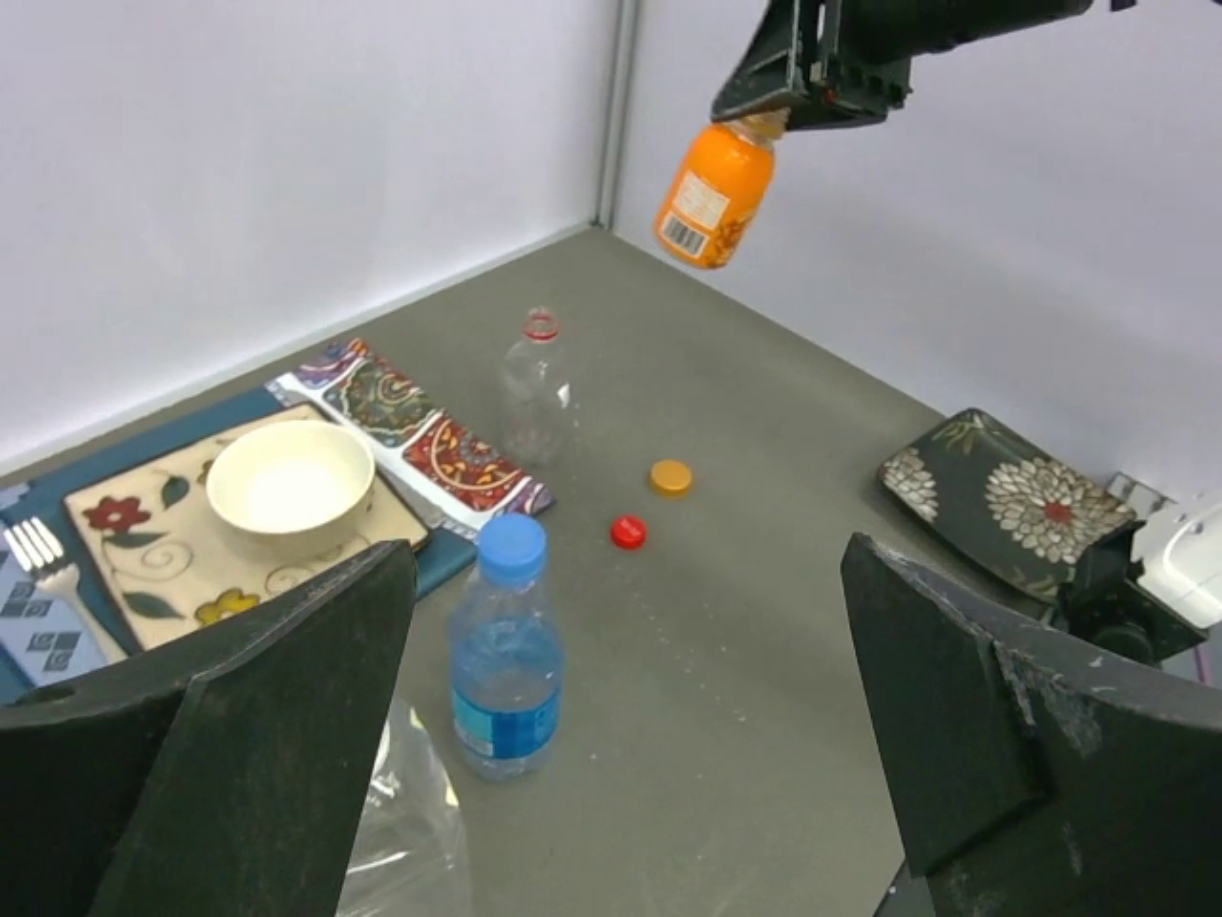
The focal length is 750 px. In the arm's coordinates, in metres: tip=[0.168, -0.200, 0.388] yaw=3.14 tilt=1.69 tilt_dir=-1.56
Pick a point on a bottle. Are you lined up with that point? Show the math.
Bottle: at (506, 650)
Spot straight below the gripper: below the image
Offset right in the image ~ -0.038 m
Offset up in the image ~ 0.114 m
Image right, in the arm's axes = (cos(yaw), sin(yaw)) = (cos(3.14), sin(3.14)) = (-1.000, 0.002)
Image up, in the arm's axes = (-sin(yaw), cos(yaw)) = (-0.002, -1.000)
Move = offset right * image right + offset up * image up = -0.038 * (-1.000, 0.002) + 0.114 * (-0.002, -1.000) = (0.038, -0.114) m
New position = tip + move = (0.168, -0.200) + (0.038, -0.114) = (0.206, -0.314) m
Length of the move = sqrt(0.038**2 + (-0.114)**2) = 0.120 m
Lined up (within 0.02 m)? 0.120 >= 0.02, so no
